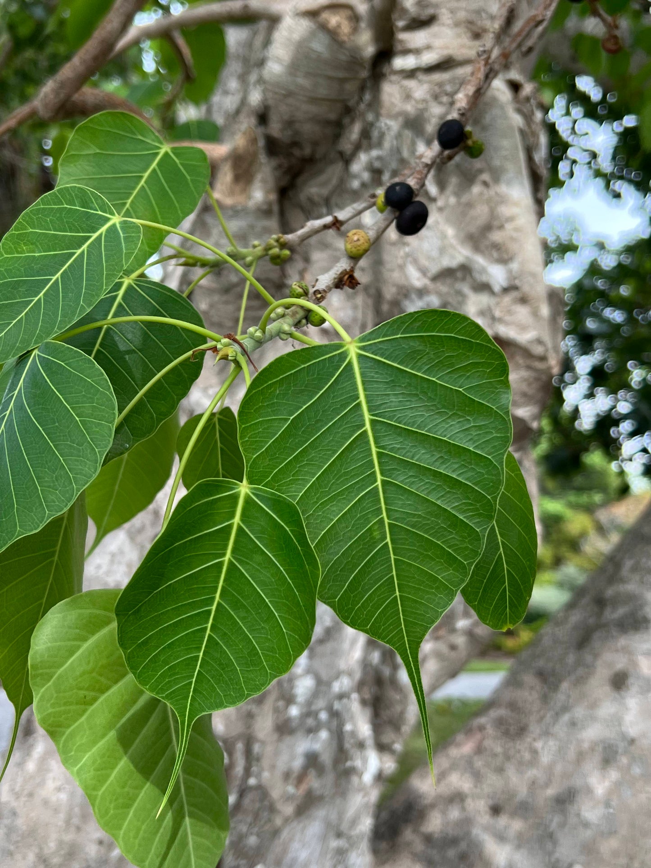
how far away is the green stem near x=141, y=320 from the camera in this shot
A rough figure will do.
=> 0.37 meters
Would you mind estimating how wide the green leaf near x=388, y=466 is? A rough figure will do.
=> 0.09 meters
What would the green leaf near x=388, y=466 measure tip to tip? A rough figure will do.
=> 0.16 meters
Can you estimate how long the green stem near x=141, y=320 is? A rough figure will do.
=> 0.07 meters
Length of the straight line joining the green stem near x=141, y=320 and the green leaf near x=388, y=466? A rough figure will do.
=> 0.12 meters
